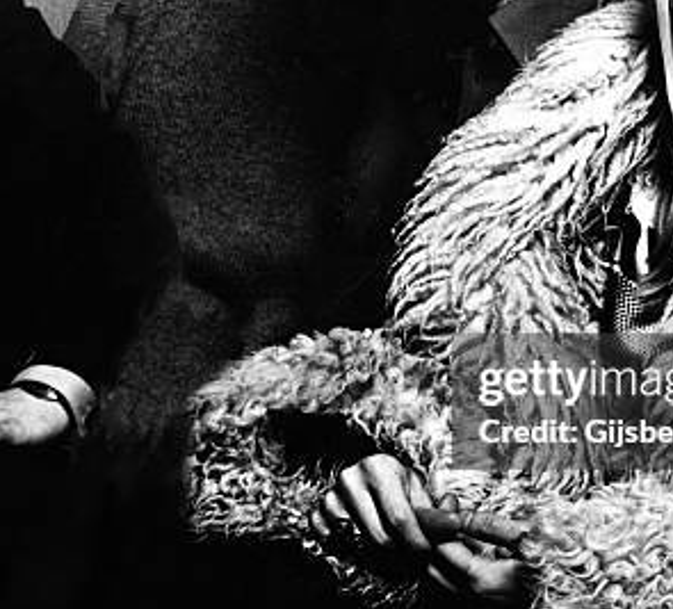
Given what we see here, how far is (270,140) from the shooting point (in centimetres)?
192

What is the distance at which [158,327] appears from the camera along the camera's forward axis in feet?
6.34

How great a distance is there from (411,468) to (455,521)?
66mm

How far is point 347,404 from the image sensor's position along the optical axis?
1889 mm

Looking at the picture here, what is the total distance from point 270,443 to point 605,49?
0.52 metres

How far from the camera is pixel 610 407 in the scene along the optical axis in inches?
73.4

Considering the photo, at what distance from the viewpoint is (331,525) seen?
1891 mm

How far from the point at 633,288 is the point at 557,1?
11.8 inches

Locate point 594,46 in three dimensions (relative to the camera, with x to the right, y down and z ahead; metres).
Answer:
(0.26, -0.26, 1.87)

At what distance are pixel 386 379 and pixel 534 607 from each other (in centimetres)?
27

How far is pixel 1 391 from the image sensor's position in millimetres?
1933

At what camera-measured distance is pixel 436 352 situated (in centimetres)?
189

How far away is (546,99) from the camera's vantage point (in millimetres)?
1874

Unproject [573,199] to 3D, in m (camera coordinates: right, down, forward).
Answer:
(0.24, -0.10, 1.88)

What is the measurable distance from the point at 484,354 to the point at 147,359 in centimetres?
35

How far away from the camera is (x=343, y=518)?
1888 mm

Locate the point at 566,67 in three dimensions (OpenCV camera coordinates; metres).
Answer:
(0.23, -0.24, 1.87)

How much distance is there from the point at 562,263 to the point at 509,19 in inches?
10.0
